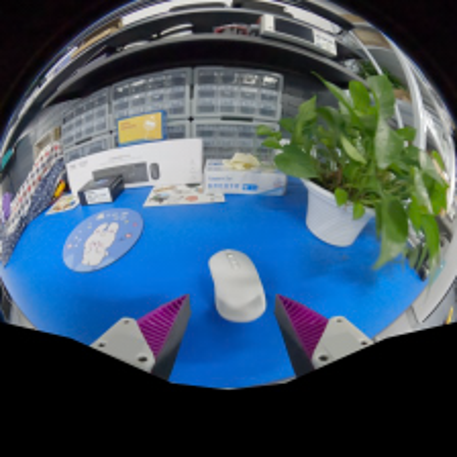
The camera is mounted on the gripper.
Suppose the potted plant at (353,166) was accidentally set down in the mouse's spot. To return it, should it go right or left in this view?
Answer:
right
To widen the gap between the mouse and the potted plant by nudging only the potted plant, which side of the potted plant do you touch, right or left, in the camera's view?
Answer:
left
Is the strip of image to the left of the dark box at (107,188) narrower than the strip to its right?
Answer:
yes
